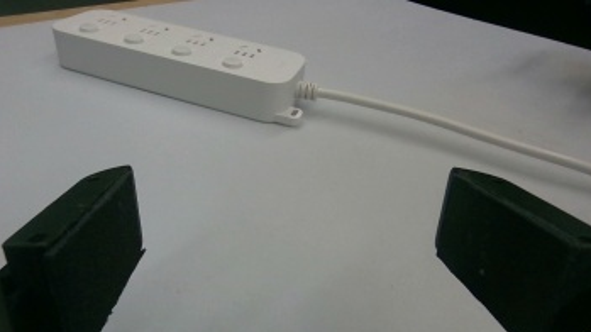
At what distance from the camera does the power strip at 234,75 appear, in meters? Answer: Roughly 0.262 meters.
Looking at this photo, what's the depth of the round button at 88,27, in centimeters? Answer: It's about 29.2 centimeters away.
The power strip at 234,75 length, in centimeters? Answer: around 19.5 centimeters
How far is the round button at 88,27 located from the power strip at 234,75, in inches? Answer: approx 5.2 inches
